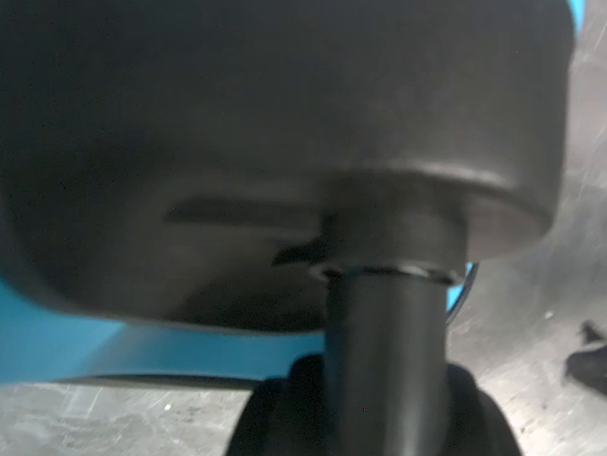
**Question:** Along the viewing direction, how far away is pixel x=388, y=21 (centimeters)? Leave out the unit.
**Answer:** 5

**Question:** Along the viewing direction, how far away is pixel x=508, y=374 (centimeters)? Leave out the unit.
**Answer:** 26

**Question:** Along the viewing direction, how far away is pixel x=570, y=208 (centimeters)? Leave out the unit.
**Answer:** 27

**Question:** Along the viewing direction, how far away is pixel x=501, y=362 (centimeters)? Leave out the unit.
**Answer:** 26

**Question:** Along the viewing direction, how far away is pixel x=16, y=427 (centimeters)? Leave out the unit.
**Answer:** 28

**Question:** Along the viewing direction, how far away is pixel x=571, y=386 (centimeters)? Leave out the unit.
**Answer:** 26

**Question:** What's the camera's distance to pixel x=595, y=260 (centimeters)? Leave out the unit.
**Answer:** 27

